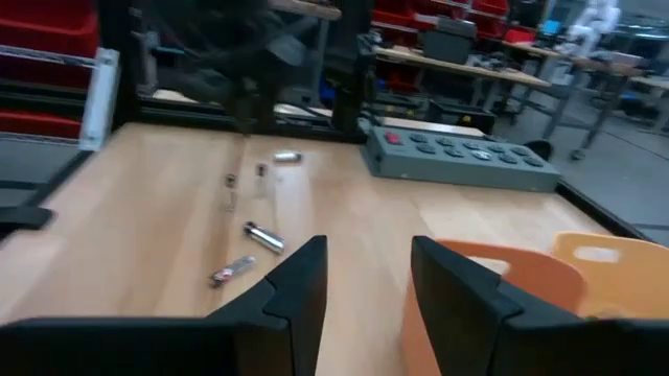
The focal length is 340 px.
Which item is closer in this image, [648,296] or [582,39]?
[648,296]

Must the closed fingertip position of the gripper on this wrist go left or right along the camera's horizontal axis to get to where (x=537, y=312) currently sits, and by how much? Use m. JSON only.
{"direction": "right", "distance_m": 0.026}

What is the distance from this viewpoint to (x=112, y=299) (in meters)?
0.256

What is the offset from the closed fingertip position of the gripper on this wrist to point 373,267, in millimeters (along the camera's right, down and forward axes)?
(27, 60, 231)

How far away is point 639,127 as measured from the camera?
4.817 metres

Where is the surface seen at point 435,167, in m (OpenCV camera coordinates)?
(0.152, -0.034, 0.520)

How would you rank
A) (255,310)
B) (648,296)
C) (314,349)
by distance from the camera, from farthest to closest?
1. (648,296)
2. (314,349)
3. (255,310)

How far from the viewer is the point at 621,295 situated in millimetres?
334

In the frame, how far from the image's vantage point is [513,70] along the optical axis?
9.628ft

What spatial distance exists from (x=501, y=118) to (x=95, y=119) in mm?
4311

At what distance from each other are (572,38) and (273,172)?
3400mm

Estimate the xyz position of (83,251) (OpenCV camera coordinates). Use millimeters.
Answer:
(-220, 53, 290)

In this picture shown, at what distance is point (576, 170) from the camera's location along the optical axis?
122.80 inches

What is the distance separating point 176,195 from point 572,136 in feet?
15.337

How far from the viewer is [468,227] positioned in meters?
0.437

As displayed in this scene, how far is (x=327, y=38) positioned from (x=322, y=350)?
1.462 feet

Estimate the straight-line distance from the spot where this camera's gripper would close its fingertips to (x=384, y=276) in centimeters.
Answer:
23.5

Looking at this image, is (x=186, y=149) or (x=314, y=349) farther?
(x=186, y=149)

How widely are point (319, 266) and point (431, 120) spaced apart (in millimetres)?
2399

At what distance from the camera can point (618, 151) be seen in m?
3.870

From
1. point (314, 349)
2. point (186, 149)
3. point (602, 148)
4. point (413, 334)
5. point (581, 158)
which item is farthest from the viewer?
point (602, 148)

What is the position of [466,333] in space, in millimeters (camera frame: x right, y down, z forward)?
(27, 30, 70)

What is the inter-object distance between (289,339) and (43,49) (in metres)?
1.579

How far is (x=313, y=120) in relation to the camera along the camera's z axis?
2.030 ft

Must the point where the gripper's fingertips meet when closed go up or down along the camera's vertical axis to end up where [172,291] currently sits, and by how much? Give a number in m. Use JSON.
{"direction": "down", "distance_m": 0.064}

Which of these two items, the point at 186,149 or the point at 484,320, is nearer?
the point at 484,320

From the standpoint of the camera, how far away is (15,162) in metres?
1.428
